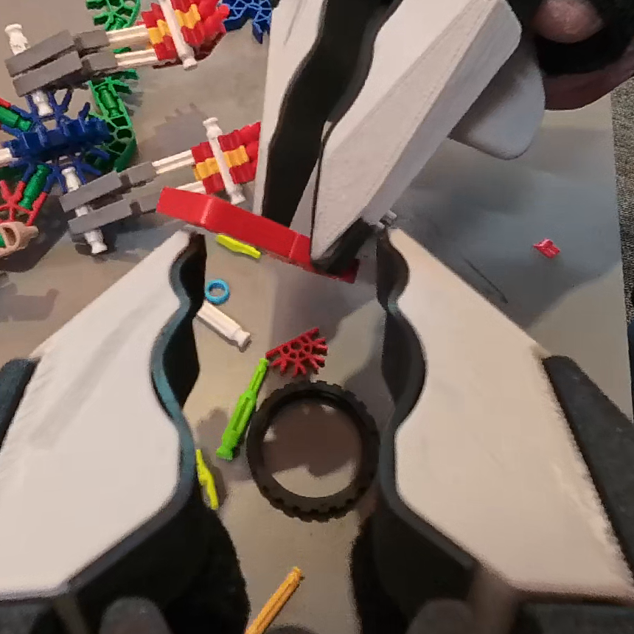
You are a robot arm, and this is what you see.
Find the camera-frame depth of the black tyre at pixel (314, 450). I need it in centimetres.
20.3 centimeters
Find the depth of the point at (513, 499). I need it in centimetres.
7.3 centimeters
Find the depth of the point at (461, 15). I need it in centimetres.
11.4 centimeters
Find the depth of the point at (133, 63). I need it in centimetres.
21.9 centimeters
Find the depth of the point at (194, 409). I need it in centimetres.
20.5 centimeters
